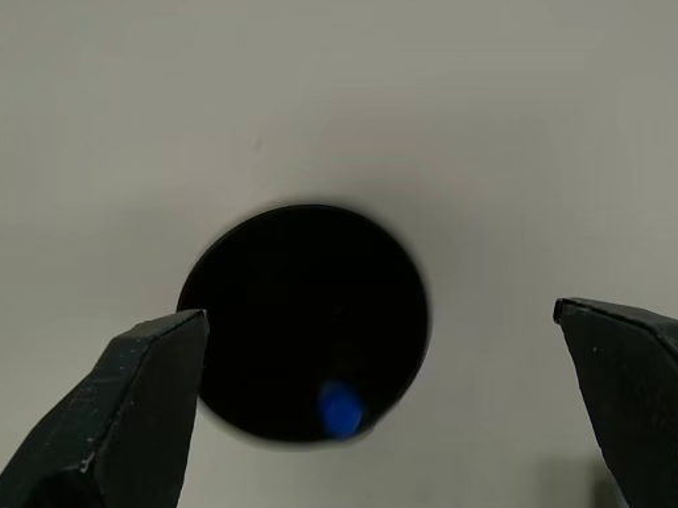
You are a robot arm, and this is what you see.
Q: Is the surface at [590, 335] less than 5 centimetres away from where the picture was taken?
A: nope
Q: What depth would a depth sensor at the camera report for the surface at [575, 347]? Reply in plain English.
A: The surface at [575, 347] sits about 9.8 centimetres away.
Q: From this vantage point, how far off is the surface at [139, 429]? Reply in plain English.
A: About 6.8 centimetres from the camera.
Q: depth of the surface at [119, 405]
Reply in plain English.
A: 6.4 centimetres.
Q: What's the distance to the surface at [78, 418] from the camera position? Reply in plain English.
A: Its depth is about 6.3 centimetres.
